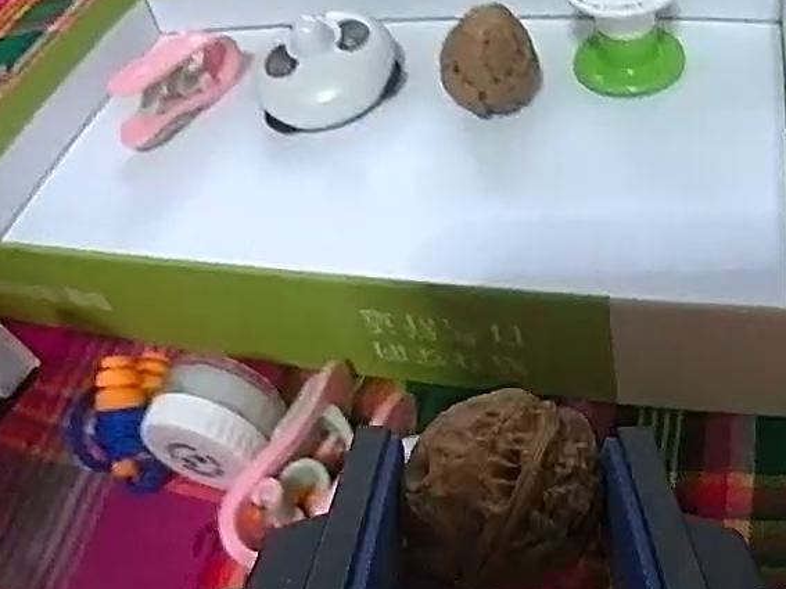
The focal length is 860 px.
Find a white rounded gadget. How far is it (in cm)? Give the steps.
Location: (333, 68)
Edge pixels: (257, 72), (402, 72)
Span in pixels = 402 − 257 = 145 px
Actual span ≈ 4.5 cm
Depth = focal length × actual span / span in pixels = 860 × 4.5 / 145 = 26.7 cm
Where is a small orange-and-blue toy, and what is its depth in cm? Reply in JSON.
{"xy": [110, 412], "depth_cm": 17.0}
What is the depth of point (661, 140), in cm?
22.4
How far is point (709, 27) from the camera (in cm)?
25.6
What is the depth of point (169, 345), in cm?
19.9
